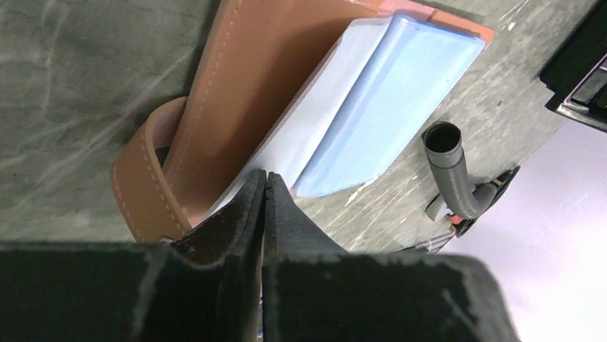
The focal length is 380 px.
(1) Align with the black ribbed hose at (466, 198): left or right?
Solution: From what I can see, right.
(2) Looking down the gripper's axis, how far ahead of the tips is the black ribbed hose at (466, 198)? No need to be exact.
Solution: The black ribbed hose at (466, 198): 8 cm.
